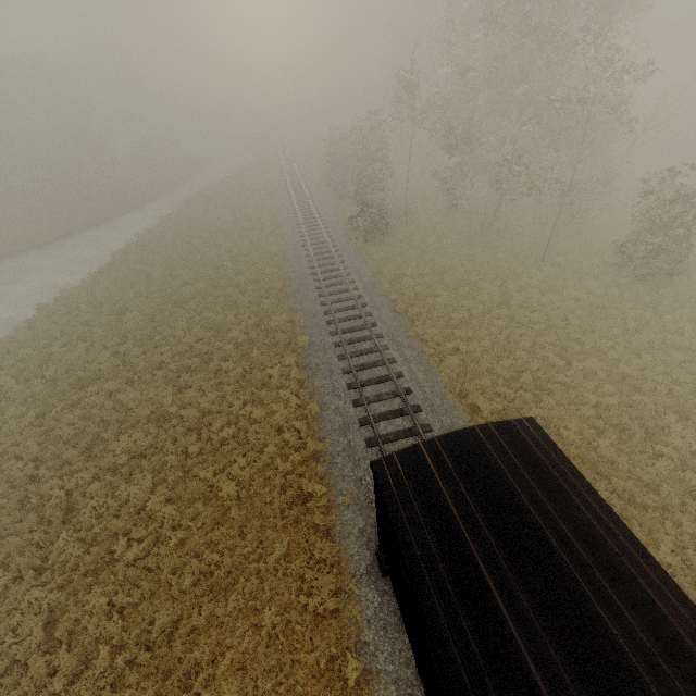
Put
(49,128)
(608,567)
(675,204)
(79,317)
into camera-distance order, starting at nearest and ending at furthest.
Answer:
1. (608,567)
2. (675,204)
3. (79,317)
4. (49,128)

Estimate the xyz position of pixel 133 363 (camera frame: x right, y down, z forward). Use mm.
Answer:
(-11042, 811, 17891)

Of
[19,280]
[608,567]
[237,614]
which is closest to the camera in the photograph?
[608,567]

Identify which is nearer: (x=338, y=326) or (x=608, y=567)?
(x=608, y=567)

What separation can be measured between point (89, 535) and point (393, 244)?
937 inches

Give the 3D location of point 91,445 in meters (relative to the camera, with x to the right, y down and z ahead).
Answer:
(-10.56, 4.01, 14.34)

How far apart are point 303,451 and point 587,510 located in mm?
9194

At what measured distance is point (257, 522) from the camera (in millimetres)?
11094

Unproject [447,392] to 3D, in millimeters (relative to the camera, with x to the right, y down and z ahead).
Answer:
(4142, 1833, 14484)

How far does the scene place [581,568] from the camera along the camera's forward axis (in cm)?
484

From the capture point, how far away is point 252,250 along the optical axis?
2833cm

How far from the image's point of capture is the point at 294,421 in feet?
46.4

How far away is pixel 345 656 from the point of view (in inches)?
340

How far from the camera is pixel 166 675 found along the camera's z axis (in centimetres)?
860

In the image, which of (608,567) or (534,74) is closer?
(608,567)

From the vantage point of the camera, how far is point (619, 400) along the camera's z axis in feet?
44.5

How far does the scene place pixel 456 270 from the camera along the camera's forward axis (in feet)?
74.8

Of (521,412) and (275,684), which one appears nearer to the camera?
(275,684)

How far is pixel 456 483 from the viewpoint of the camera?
19.5ft

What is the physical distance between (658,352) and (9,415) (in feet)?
96.0
